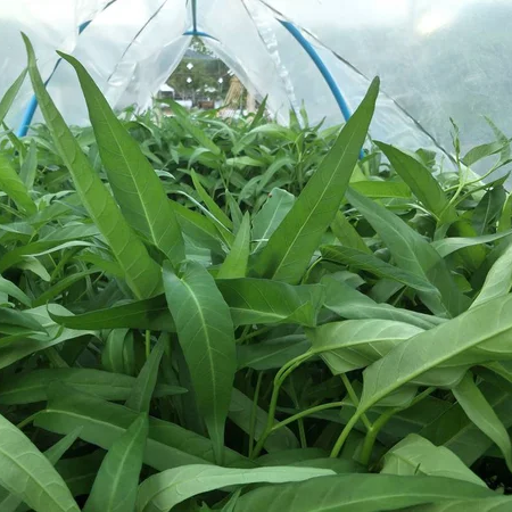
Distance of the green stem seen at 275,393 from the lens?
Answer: 36.3 cm.
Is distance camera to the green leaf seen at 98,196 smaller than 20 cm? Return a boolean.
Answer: False
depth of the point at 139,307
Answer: 36.6 cm.
